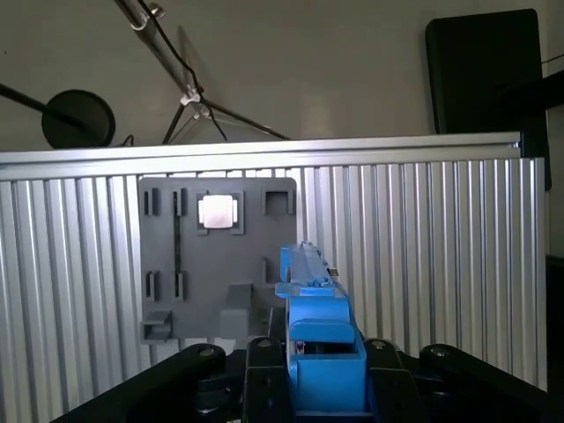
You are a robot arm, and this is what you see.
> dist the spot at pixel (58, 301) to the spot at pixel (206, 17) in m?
1.2 metres.
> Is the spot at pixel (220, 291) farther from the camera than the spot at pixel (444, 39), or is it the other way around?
The spot at pixel (444, 39).
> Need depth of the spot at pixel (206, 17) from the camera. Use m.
1.3 metres.
